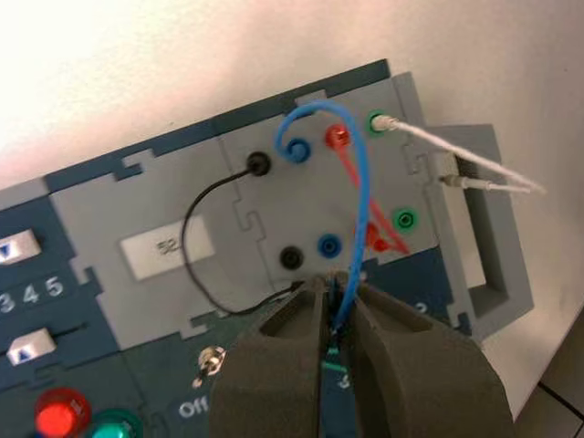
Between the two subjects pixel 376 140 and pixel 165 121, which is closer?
pixel 376 140

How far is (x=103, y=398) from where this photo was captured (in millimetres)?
244

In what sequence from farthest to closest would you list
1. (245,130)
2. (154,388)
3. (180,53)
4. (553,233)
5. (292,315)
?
1. (553,233)
2. (180,53)
3. (154,388)
4. (245,130)
5. (292,315)

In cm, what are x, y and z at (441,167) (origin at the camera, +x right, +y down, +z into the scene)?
(9.4, -3.3, 24.6)

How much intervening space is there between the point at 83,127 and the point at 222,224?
15.3 centimetres

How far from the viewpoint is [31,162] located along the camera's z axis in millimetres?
301

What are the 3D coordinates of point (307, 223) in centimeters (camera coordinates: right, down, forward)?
(0.9, 0.2, 22.6)

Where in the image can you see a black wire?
(189, 266)

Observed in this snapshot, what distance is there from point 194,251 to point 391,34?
8.33 inches

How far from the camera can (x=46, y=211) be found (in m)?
0.222

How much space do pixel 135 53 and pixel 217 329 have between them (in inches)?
8.10

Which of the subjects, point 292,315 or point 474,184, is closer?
point 292,315

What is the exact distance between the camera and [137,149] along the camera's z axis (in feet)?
0.716

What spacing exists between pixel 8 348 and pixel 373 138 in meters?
0.246

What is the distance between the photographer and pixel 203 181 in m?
0.221

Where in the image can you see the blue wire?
[359,196]

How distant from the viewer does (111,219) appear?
0.224m

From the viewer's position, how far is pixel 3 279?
22.9 cm

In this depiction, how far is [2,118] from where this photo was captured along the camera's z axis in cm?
29.5
